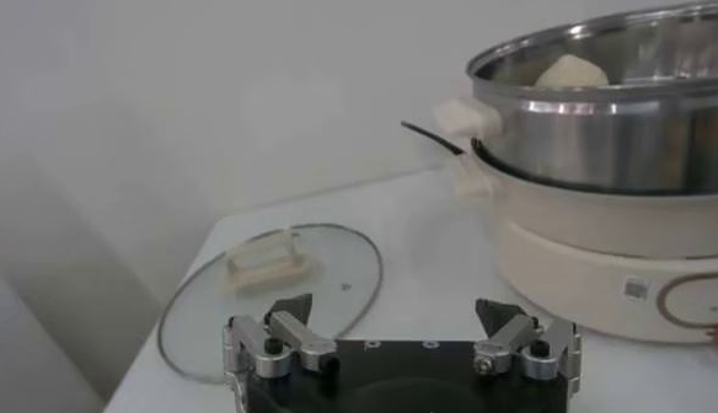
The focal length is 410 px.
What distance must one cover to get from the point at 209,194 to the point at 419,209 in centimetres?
37.4

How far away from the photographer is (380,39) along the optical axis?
1.992 feet

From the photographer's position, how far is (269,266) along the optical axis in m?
0.49

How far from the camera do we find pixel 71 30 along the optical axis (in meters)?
0.59

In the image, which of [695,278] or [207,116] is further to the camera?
[207,116]

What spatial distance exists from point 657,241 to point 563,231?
6.2cm

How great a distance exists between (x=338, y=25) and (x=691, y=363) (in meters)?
0.57

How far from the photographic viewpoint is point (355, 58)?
2.031 ft

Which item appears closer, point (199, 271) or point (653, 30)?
point (653, 30)

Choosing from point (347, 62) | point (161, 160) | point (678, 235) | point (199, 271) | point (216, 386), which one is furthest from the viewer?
point (161, 160)

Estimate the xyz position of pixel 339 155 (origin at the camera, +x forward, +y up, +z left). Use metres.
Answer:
(0.691, 0.086, 0.032)

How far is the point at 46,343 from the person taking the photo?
2.181 ft

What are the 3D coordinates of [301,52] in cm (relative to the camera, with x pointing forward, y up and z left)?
(61.5, 23.3, 8.6)

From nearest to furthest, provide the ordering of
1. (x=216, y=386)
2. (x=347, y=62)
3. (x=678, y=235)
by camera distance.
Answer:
(x=678, y=235) → (x=216, y=386) → (x=347, y=62)

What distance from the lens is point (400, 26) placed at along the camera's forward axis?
1.963 feet

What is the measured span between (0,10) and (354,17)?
495mm

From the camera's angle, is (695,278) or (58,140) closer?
(695,278)

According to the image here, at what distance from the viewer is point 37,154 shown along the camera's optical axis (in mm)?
676

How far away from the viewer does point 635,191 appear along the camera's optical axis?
0.853 ft

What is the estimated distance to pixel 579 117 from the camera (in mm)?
259

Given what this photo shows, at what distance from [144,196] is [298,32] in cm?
39.0

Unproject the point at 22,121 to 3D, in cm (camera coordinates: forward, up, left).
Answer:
(65.1, 13.4, 52.9)

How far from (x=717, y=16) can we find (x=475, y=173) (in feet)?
0.95
